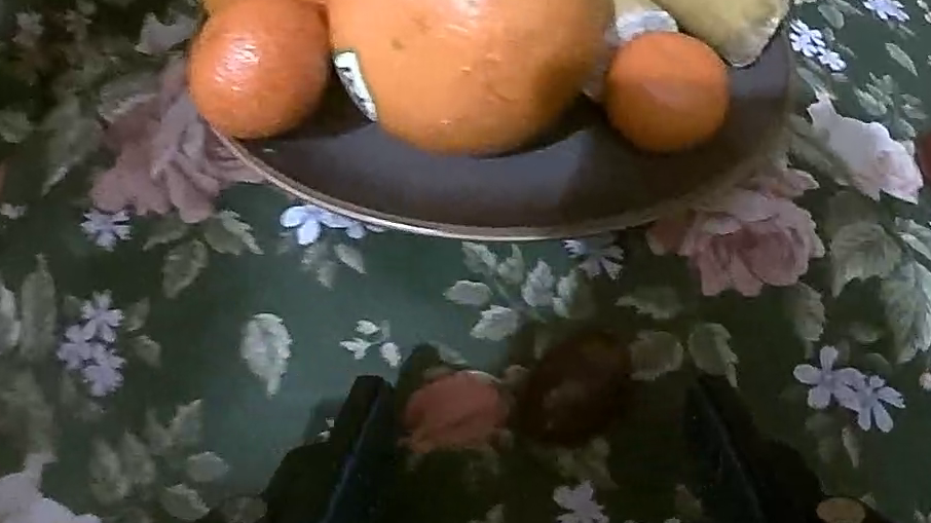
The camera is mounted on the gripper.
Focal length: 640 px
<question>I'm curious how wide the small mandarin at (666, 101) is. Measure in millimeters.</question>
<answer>Roughly 33 millimeters.</answer>
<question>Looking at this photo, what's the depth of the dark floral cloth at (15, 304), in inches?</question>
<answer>I'd estimate 4.9 inches.</answer>
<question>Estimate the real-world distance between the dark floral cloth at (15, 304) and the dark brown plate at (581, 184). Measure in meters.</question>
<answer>It comes to 0.157 meters.</answer>
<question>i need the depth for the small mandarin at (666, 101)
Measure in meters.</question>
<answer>Looks like 0.153 meters.</answer>
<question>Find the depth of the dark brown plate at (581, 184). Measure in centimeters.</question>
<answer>Approximately 15.6 centimeters.</answer>
